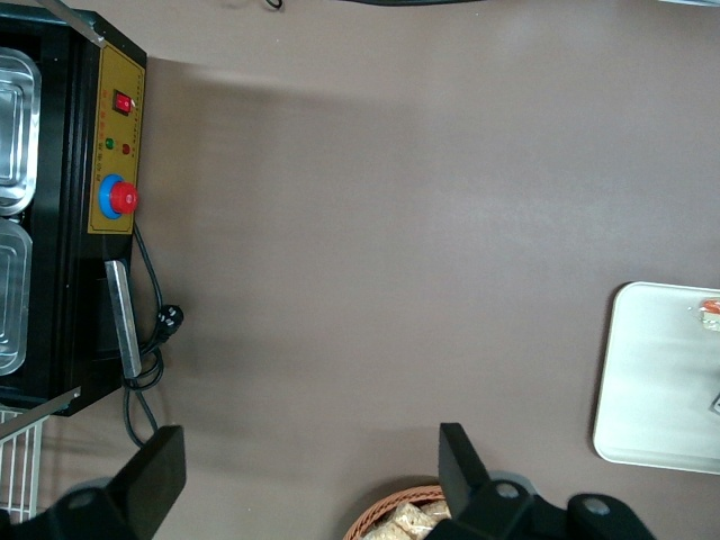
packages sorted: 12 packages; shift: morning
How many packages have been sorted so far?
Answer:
12 packages have been sorted so far.
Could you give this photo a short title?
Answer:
Workspace from a gripper's view
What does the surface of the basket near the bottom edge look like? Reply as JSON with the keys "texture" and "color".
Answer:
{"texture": "woven", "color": "brown"}
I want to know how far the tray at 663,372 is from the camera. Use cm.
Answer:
59.6cm
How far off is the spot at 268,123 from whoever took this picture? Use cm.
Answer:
58.9cm
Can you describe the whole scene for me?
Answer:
A plain greyish-brown surface fills most of the view, with a black machine bearing a yellow control panel at the left and a white object with rounded corners at the right. Dark gripper fingers reach in from the bottom, near a basket holding pale wrapped items.
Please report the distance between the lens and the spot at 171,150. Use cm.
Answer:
59.2cm
